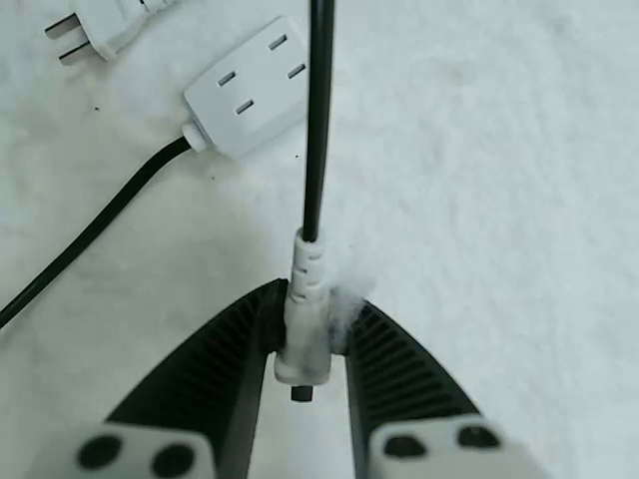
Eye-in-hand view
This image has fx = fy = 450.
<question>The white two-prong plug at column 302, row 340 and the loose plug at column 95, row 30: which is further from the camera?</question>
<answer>The loose plug.</answer>
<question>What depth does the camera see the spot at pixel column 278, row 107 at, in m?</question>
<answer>About 0.155 meters.</answer>
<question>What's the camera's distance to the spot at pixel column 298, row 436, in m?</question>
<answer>About 0.173 meters.</answer>
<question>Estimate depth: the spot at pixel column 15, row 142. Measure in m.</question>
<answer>About 0.185 meters.</answer>
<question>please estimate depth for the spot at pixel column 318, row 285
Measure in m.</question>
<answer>About 0.118 meters.</answer>
